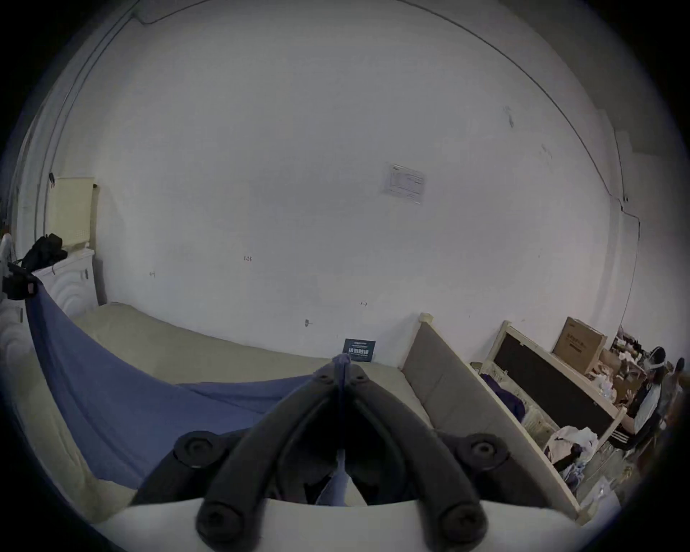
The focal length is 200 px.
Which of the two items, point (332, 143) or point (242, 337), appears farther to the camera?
point (242, 337)

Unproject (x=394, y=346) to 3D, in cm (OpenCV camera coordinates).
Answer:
(29.2, 41.5, 114.1)

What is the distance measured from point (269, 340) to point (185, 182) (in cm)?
95.1

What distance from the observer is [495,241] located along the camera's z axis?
1055mm

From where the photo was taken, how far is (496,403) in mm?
438

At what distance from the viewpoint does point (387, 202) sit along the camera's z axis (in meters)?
0.926

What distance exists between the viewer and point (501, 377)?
114.3cm

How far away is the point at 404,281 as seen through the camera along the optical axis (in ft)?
3.423

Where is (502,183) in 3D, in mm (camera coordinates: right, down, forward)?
(999, -591, 956)

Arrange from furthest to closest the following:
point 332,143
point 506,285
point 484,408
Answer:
1. point 506,285
2. point 332,143
3. point 484,408

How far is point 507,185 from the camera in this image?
3.160 ft

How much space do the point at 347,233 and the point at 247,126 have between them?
28.76 inches

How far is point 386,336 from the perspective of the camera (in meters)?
1.115

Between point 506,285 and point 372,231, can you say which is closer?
point 372,231

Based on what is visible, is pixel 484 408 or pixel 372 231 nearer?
pixel 484 408

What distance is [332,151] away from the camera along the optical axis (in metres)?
0.829

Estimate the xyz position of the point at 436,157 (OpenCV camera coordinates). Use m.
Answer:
(0.480, -0.625, 0.883)

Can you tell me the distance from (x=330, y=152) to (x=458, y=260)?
0.895 meters

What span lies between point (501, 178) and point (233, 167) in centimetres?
152.0

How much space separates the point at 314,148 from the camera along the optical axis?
813mm

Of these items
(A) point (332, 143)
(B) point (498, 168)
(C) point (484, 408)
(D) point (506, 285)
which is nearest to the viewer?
(C) point (484, 408)

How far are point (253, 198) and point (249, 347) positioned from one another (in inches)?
29.82

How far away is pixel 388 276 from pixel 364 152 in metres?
0.624
